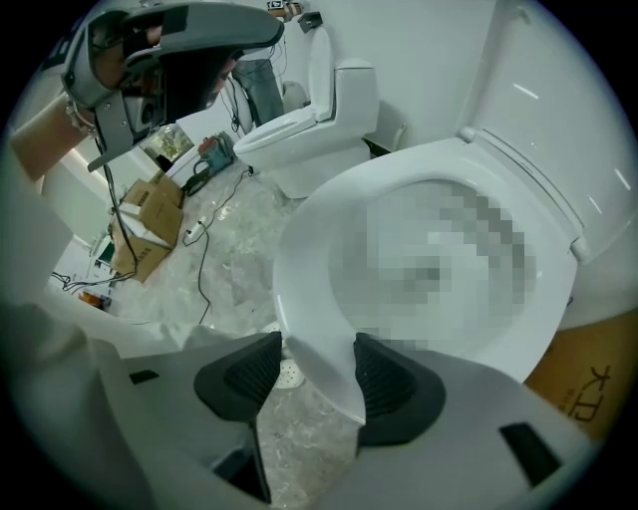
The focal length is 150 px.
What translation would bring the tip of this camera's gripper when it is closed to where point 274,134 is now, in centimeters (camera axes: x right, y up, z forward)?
(-17.8, 56.8, 41.6)

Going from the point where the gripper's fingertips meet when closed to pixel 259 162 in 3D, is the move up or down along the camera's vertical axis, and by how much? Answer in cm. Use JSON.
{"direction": "up", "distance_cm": 51.1}

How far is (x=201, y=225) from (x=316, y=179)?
3.470ft

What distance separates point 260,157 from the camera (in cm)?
61.0

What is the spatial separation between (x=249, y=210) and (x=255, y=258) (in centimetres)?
42.9

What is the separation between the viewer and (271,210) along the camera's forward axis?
936 millimetres

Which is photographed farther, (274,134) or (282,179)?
(282,179)

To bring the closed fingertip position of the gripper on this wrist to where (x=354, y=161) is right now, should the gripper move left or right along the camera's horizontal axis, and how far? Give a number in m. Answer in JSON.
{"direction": "right", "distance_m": 0.212}

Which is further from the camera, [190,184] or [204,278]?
[190,184]

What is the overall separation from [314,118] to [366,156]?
1.211 feet

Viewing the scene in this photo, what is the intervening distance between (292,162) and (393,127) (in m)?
0.621

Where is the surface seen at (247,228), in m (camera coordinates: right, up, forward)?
(-0.461, 0.180, 0.922)

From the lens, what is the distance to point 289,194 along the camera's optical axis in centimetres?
90.7

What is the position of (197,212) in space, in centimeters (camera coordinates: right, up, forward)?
(-124.7, 45.1, 128.1)

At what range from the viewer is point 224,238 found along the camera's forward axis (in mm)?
950

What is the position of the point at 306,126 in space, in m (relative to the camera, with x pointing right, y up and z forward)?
(-0.051, 0.565, 0.530)

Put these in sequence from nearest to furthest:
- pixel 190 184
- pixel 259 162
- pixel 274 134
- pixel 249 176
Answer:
pixel 274 134, pixel 259 162, pixel 249 176, pixel 190 184

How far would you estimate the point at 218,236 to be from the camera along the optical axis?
983 millimetres

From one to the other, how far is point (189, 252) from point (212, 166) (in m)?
1.330

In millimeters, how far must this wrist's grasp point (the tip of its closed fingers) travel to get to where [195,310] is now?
1037

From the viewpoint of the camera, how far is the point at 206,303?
0.754 metres

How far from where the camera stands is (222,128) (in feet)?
4.778

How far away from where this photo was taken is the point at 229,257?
85.4 cm

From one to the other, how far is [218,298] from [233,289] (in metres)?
0.121

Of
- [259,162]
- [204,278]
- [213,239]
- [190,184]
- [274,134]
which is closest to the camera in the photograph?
[274,134]

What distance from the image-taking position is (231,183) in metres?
1.328

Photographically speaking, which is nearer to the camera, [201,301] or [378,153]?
[201,301]
